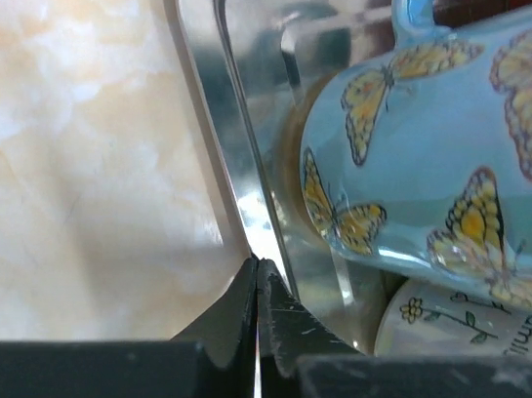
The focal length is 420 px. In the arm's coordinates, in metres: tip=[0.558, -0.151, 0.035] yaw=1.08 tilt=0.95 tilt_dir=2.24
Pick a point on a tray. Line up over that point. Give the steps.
Tray: at (275, 34)
Where the gripper would land: (243, 266)
Gap right in the picture ≈ 0.010 m
Gap up in the picture ≈ 0.087 m
Picture right, in the arm's axes = (cos(yaw), sin(yaw)) = (cos(1.08), sin(1.08)) = (0.471, 0.882)
Picture up, in the arm's axes = (-sin(yaw), cos(yaw)) = (-0.882, 0.471)
Move = gap right · picture right + gap up · picture up = 0.010 · (0.471, 0.882) + 0.087 · (-0.882, 0.471) = (-0.072, 0.050) m
New position = tip + move = (0.558, -0.151) + (-0.072, 0.050) = (0.486, -0.101) m
Length of the move = √((-0.072)² + 0.050²) = 0.088 m
Already lined up (within 0.02 m)? 0.088 ≥ 0.02, so no
